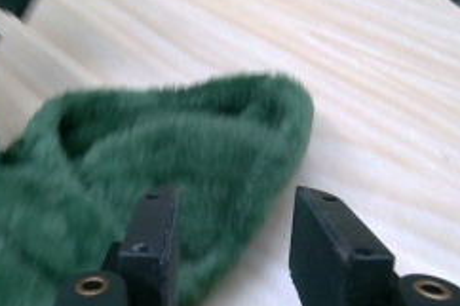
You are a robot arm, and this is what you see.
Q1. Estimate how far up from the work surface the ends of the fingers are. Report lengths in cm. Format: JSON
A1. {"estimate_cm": 6.8}

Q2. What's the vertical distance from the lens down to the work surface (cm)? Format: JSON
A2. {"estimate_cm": 16.9}

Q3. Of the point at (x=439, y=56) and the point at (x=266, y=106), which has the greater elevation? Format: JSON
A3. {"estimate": "point at (x=266, y=106)"}

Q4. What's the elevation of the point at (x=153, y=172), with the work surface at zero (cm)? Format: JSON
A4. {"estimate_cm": 2.4}

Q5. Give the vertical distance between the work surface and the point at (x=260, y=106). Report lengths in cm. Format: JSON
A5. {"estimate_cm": 2.8}

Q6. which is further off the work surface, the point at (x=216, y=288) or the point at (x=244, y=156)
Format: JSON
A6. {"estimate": "point at (x=244, y=156)"}

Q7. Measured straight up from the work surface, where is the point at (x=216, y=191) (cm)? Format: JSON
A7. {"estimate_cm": 2.1}

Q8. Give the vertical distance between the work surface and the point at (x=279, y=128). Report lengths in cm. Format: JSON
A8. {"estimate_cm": 3.2}

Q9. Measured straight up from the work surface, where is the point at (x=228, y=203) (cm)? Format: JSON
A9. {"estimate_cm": 1.9}

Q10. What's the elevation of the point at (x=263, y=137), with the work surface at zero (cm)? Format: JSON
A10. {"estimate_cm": 3.3}

